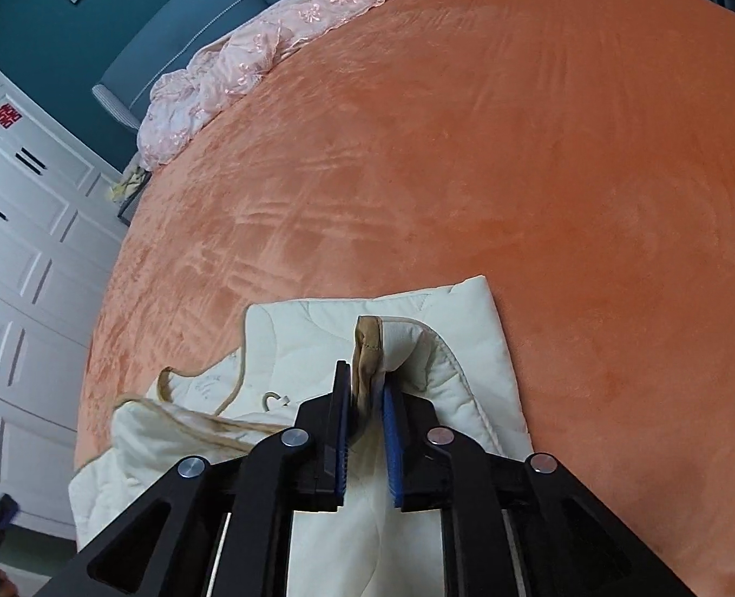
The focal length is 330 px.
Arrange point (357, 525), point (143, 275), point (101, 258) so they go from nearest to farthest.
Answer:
point (357, 525) < point (143, 275) < point (101, 258)

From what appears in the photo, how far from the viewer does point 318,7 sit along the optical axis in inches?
34.30

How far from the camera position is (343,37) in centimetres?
74.4

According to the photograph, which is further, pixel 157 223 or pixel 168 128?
pixel 168 128

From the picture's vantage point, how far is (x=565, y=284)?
0.179m

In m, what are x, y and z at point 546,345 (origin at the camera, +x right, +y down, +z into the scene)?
(0.101, 0.027, 0.170)

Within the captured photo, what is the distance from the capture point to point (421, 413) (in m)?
0.092

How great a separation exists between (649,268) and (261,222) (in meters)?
0.406

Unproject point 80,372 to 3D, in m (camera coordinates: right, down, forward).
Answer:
(-1.232, 0.327, 1.029)

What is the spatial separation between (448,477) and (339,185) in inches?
12.91

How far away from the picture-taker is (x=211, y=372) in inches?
11.90

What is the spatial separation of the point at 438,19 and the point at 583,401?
0.717 m

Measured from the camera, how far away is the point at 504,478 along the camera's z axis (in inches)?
2.65

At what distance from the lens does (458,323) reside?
0.624 feet

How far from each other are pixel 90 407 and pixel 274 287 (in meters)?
0.573

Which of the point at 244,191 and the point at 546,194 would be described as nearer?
the point at 546,194

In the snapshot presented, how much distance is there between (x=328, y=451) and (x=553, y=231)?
19.8 centimetres

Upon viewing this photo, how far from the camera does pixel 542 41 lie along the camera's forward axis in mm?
302

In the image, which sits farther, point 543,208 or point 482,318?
point 543,208

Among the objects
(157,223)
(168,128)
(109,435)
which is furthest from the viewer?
(168,128)

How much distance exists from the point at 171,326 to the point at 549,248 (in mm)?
467

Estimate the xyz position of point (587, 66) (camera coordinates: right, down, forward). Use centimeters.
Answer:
(24.5, -25.4, 24.4)

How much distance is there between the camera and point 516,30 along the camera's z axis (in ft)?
1.132
